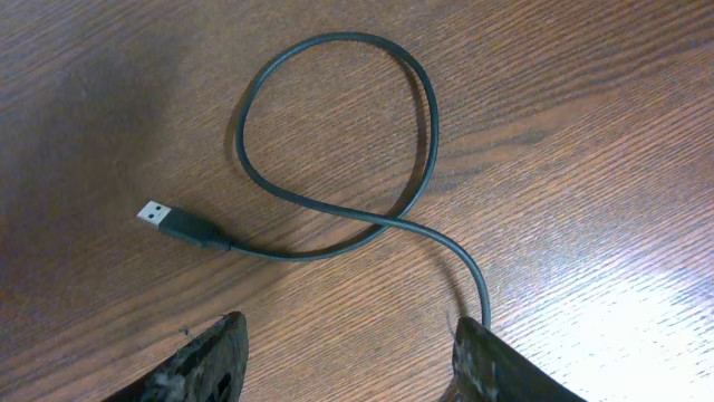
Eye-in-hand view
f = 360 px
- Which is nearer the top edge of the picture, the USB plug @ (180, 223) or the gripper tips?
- The USB plug @ (180, 223) is nearer the top of the picture than the gripper tips.
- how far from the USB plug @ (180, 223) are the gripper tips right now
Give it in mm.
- It measures 134 millimeters.
